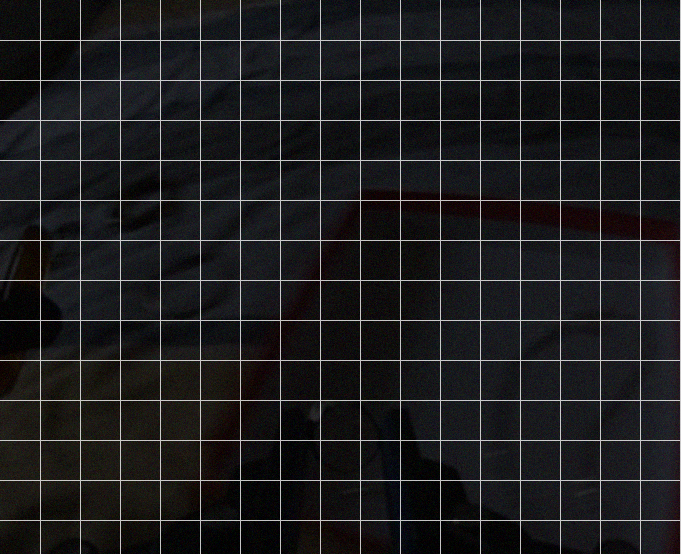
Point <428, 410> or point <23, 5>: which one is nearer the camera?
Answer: Point <428, 410> is in front.
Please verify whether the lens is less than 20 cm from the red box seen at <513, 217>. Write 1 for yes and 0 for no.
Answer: 0
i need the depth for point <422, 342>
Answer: About 27.2 cm from the camera.
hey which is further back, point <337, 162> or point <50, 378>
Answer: Farther: point <337, 162>
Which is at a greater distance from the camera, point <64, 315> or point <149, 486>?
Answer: I'd go with point <64, 315>.
